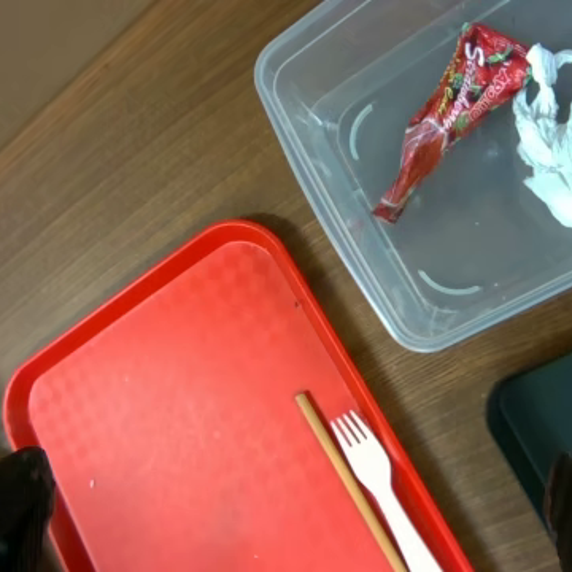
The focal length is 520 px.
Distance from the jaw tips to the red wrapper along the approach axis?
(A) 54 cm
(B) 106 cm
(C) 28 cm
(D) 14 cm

C

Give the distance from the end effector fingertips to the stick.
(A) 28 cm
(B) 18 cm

A

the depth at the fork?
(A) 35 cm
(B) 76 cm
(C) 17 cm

A

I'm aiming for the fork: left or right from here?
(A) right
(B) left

A

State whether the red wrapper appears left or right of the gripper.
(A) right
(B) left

A

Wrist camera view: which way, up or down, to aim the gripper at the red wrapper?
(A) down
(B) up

B

